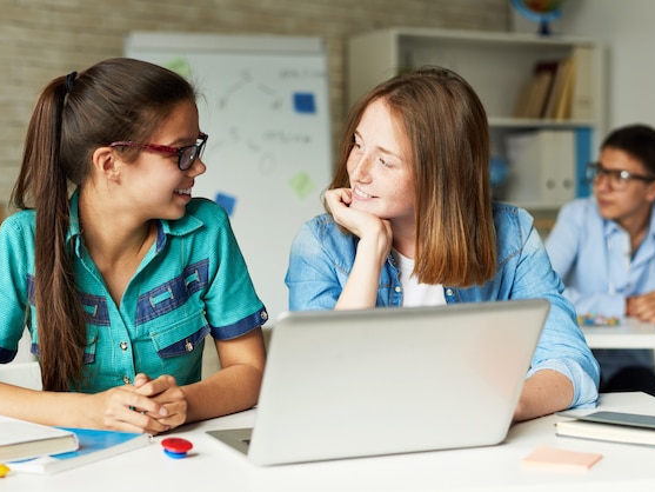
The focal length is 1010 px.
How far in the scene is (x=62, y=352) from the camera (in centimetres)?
169

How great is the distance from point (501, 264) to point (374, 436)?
63cm

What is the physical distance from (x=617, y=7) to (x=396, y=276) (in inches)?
153

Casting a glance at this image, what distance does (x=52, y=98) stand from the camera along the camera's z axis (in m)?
1.74

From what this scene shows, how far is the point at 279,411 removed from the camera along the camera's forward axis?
1.22 metres

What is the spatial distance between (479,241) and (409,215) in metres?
0.14

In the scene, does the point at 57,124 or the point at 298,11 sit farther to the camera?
the point at 298,11

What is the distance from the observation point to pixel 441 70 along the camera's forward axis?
186 cm

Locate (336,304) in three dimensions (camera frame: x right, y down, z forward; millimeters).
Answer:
(16, 100, 1736)

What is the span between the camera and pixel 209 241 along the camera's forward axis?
185 centimetres

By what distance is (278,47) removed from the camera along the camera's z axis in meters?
4.52

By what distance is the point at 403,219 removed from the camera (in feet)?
6.08

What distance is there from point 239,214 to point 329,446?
3.19 metres

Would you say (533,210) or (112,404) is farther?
(533,210)

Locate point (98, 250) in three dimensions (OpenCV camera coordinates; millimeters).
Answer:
(-405, 7, 1792)

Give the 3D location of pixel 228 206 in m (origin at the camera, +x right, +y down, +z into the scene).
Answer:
(-0.43, -0.17, 4.42)

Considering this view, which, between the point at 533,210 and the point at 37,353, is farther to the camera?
the point at 533,210

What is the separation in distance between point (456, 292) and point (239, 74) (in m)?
2.84

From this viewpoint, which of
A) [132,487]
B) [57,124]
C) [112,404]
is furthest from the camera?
[57,124]

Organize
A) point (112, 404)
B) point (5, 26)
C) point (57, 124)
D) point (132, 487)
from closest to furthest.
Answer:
point (132, 487) < point (112, 404) < point (57, 124) < point (5, 26)

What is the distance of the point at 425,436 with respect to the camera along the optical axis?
4.36ft

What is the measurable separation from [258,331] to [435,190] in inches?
16.6

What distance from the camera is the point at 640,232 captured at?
11.3ft
